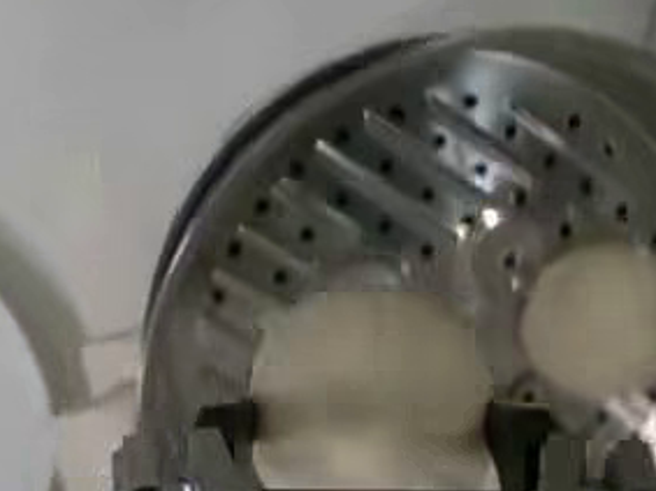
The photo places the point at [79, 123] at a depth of 457mm.
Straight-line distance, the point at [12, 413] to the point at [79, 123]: 183mm.
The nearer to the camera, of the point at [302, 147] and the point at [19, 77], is the point at [302, 147].
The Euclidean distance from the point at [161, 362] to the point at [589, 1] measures 367mm.
